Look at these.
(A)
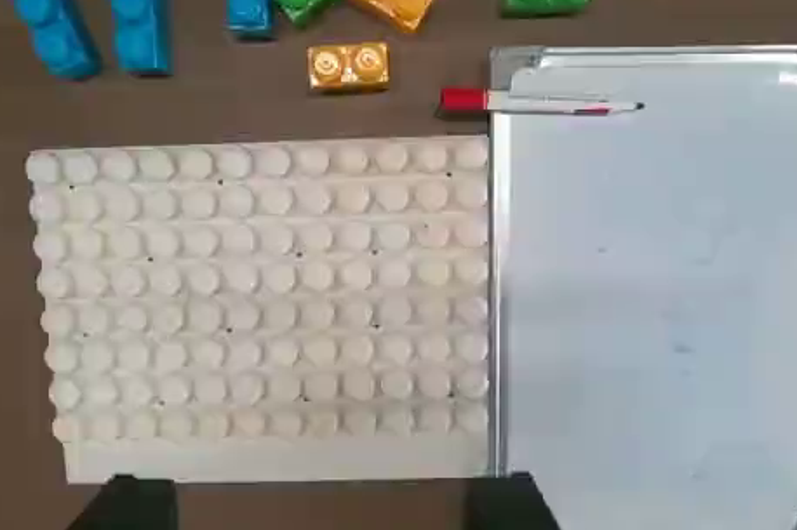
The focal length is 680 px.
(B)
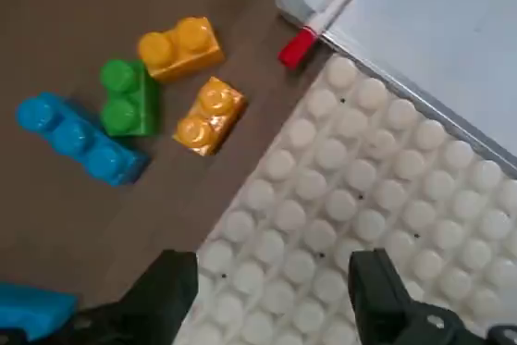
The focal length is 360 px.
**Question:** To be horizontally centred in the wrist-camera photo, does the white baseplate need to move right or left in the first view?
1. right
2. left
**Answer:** 1. right

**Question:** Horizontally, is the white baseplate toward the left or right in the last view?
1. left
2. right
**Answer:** 2. right

